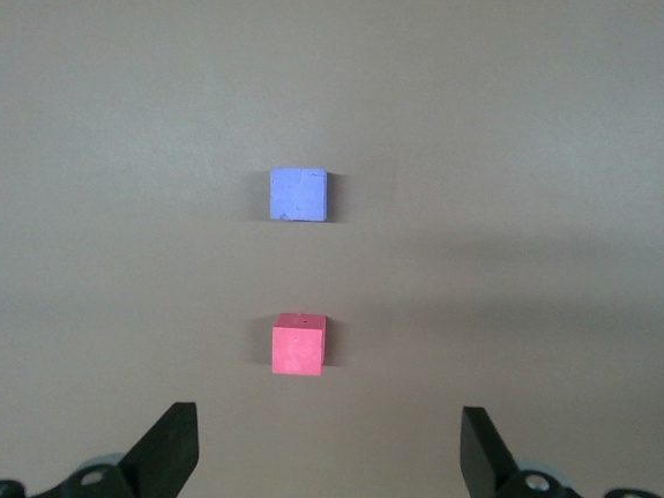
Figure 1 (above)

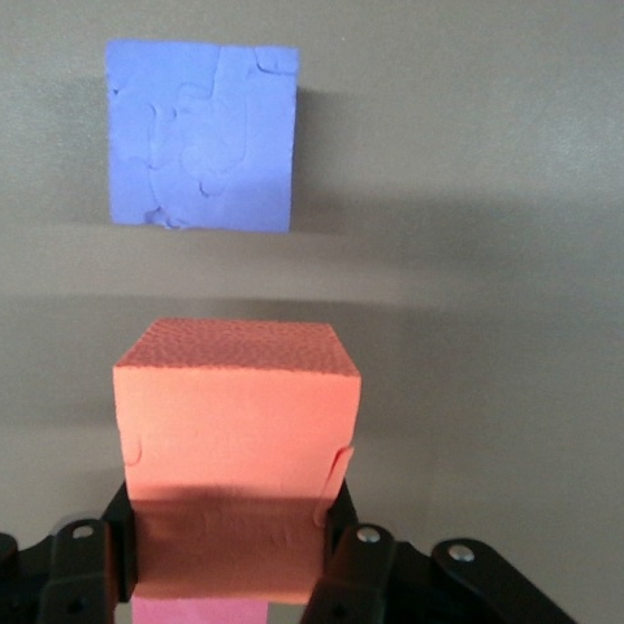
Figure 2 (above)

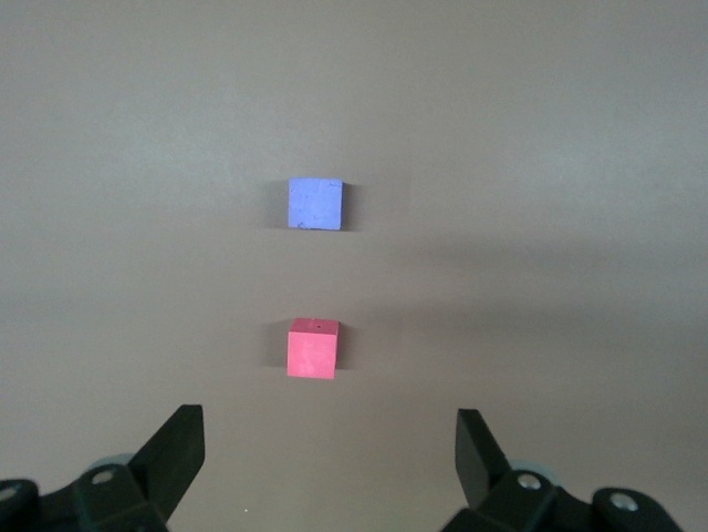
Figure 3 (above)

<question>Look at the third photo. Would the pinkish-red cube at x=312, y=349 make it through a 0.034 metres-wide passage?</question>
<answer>no</answer>
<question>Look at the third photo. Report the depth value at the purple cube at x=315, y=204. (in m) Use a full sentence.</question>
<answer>The photo places the purple cube at x=315, y=204 at a depth of 0.507 metres.</answer>
